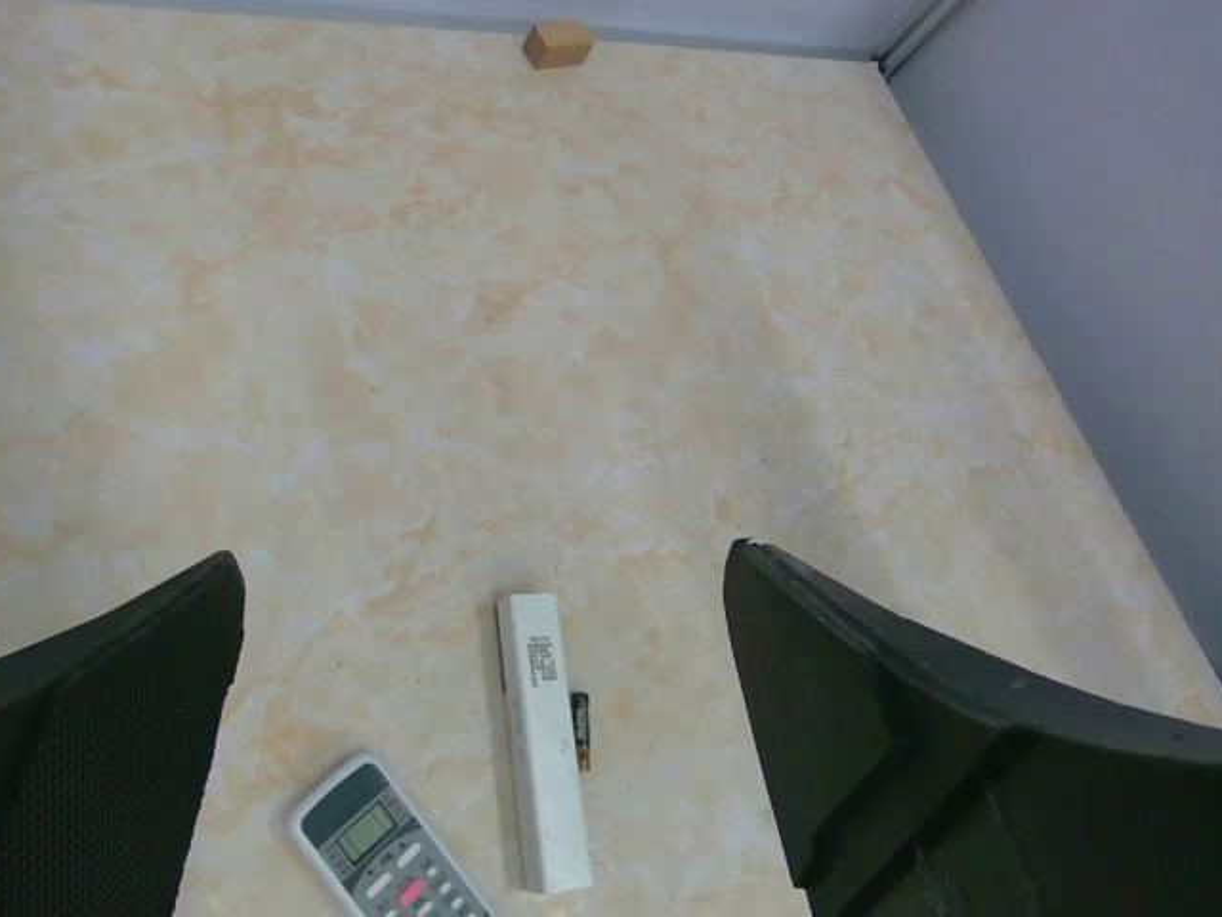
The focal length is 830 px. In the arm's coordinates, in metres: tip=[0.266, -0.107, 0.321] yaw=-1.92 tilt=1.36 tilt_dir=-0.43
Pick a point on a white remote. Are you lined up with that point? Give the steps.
White remote: pixel (359, 830)
Spot straight below the gripper: (283, 762)
Error right in the image: about 0.038 m
Error up in the image: about -0.031 m
Image right, in the arm's axes = (cos(yaw), sin(yaw)) = (cos(-1.92), sin(-1.92)) = (-0.342, -0.940)
Image up, in the arm's axes = (-sin(yaw), cos(yaw)) = (0.940, -0.342)
Move = error right * image right + error up * image up = 0.038 * (-0.342, -0.940) + (-0.031) * (0.940, -0.342) = (-0.042, -0.025) m
Target = tip + move = (0.266, -0.107) + (-0.042, -0.025) = (0.224, -0.132) m
Length of the move = sqrt((-0.042)^2 + (-0.025)^2) = 0.049 m
Lined up (within 0.02 m)? 0.049 >= 0.02, so no
